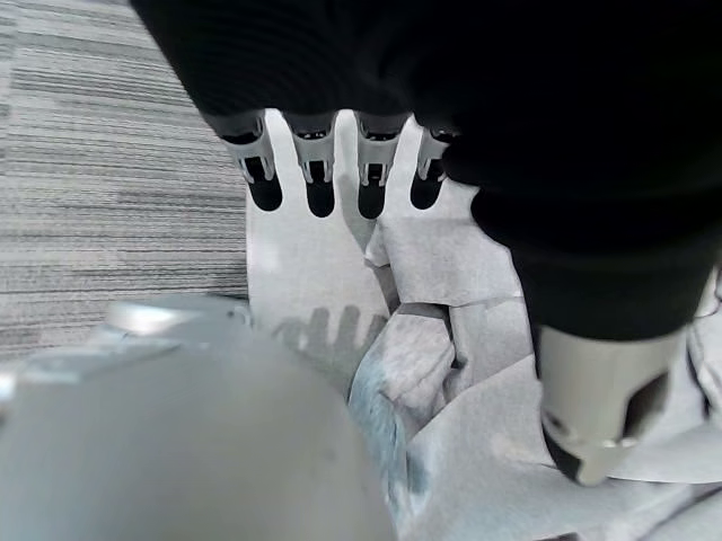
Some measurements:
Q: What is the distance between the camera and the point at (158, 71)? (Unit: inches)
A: Maybe 21.0 in.
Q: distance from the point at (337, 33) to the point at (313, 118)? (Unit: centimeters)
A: My estimate is 4.3 cm.
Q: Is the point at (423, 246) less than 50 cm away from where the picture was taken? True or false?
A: True.
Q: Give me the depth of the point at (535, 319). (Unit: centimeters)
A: 8.6 cm, roughly.
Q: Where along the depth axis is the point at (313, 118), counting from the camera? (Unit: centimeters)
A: Looks like 10.2 cm.
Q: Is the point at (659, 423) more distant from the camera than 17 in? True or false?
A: False.
